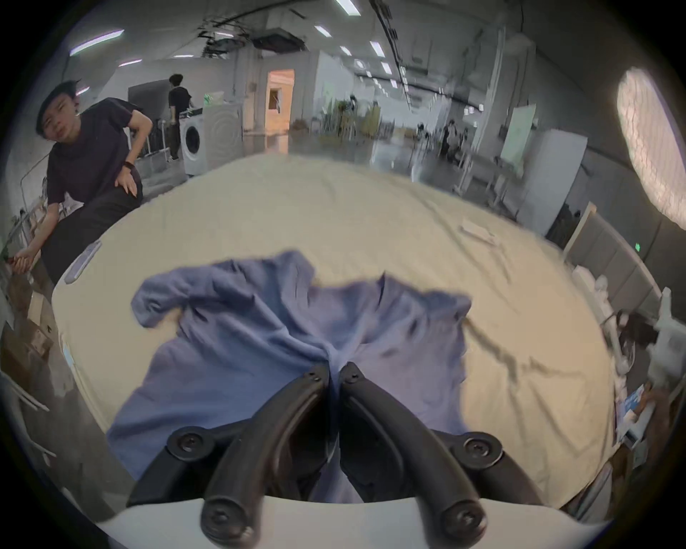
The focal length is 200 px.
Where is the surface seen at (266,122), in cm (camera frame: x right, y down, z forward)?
(-262.9, -527.2, 535.9)

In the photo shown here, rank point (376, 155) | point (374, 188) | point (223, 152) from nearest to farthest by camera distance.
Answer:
point (374, 188) → point (223, 152) → point (376, 155)

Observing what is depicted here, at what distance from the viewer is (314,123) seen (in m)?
5.20

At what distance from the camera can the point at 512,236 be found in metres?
0.74

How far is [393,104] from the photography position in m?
4.64

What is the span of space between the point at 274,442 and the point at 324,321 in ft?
0.70

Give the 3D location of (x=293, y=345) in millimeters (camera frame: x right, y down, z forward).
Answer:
(-55, 78, 213)

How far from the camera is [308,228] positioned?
435 millimetres

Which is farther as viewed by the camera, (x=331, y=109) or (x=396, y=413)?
(x=331, y=109)

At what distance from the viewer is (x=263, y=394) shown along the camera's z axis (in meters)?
0.18

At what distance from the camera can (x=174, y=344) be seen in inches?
7.38

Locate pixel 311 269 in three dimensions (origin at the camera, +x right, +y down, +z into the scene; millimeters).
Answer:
(-50, -9, 317)

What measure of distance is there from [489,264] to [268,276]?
0.56 metres

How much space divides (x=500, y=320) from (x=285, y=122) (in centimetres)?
753.3

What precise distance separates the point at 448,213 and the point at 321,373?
0.80 m

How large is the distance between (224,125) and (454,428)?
2762 mm

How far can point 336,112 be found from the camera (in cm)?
495.4

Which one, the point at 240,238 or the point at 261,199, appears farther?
the point at 261,199

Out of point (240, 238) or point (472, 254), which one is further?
point (472, 254)

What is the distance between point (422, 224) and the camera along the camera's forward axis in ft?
1.84

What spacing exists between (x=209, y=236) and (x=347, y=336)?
346mm

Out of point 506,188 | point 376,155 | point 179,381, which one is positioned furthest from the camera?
point 376,155

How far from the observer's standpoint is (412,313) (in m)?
0.27
